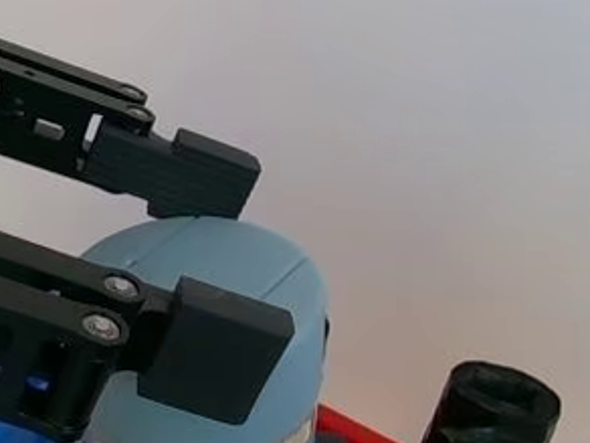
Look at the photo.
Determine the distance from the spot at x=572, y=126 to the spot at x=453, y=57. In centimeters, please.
About 7.3 centimetres.
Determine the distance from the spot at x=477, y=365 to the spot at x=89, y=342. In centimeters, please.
About 26.7 centimetres.
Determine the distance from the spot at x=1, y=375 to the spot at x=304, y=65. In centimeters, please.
About 41.6 centimetres.
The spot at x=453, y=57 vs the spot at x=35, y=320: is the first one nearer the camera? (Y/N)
N
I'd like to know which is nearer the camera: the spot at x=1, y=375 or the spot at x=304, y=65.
The spot at x=1, y=375 is closer.
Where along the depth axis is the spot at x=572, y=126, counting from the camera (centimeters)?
That's 44.7 centimetres.
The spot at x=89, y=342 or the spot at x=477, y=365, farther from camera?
I think the spot at x=477, y=365.
